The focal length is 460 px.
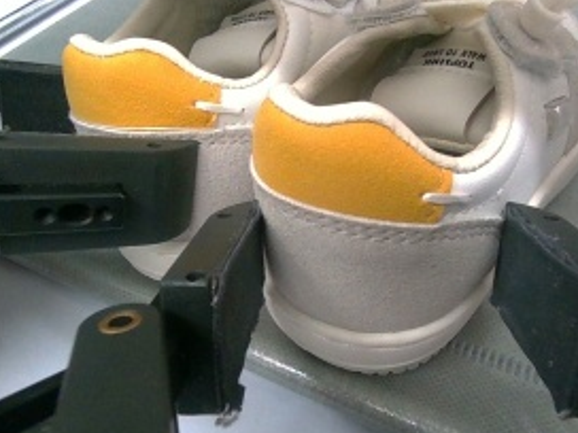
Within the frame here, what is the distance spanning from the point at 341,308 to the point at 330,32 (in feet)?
0.212

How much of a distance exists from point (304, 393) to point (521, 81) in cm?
8.9

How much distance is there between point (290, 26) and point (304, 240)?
5.0 cm

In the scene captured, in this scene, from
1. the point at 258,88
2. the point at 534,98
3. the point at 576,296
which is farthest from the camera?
the point at 258,88

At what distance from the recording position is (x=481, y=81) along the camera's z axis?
9.5 cm

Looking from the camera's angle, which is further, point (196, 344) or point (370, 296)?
point (370, 296)

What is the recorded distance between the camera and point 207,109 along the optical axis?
0.376ft

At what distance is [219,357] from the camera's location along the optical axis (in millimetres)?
71

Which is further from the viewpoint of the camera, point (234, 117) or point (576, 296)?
point (234, 117)

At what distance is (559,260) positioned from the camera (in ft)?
0.229

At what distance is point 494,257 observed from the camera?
0.089m

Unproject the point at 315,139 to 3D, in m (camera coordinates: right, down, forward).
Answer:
(0.005, -0.013, 0.077)

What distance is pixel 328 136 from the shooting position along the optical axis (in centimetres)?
7.6

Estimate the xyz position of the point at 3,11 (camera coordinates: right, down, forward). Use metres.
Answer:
(-0.189, -0.137, 0.326)

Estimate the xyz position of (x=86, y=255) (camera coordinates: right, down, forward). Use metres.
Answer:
(-0.069, 0.013, 0.165)

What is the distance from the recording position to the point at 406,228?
0.269 ft

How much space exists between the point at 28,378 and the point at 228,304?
0.097 meters

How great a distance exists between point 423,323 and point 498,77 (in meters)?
0.055

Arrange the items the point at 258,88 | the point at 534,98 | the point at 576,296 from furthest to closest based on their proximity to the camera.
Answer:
the point at 258,88
the point at 534,98
the point at 576,296

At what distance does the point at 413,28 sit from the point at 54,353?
135 mm

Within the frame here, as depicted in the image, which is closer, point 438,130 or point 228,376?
point 228,376

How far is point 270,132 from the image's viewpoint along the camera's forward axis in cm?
8.2

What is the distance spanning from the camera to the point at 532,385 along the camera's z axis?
0.350ft
